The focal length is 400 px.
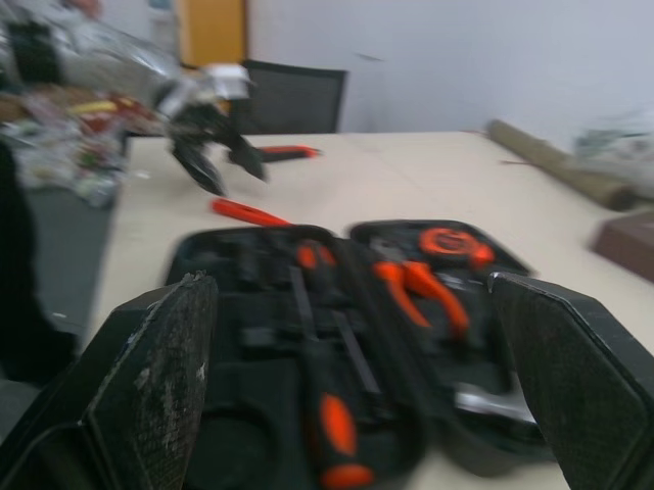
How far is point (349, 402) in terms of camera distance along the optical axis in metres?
0.223

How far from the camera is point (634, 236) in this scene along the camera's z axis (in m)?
0.403

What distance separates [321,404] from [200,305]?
15.1 centimetres

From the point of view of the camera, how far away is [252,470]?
0.192 metres

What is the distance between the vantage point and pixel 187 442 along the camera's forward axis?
0.244 ft

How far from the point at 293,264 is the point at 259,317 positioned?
0.077m

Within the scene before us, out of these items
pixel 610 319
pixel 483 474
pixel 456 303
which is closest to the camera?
pixel 610 319

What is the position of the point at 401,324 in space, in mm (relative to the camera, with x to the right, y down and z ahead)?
(51, 53, 273)

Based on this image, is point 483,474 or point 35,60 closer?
point 483,474

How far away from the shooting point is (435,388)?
0.226m

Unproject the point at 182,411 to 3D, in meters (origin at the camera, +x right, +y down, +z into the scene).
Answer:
(-0.026, 0.030, 0.072)

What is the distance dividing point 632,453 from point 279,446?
0.170 meters

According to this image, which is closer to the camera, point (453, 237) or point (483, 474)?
point (483, 474)

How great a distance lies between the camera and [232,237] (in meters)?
0.363

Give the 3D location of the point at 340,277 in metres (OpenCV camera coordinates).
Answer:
(0.012, 0.024, 0.323)

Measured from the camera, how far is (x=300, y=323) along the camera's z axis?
27.5 cm

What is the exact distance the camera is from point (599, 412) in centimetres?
6.1

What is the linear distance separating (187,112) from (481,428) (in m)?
0.394

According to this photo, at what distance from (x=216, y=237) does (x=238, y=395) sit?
17.2 centimetres

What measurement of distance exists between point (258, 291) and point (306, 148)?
0.390 metres

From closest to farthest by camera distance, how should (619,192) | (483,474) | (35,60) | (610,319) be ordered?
(610,319), (483,474), (35,60), (619,192)

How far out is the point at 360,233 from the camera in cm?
38.7

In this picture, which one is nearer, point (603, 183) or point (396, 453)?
point (396, 453)
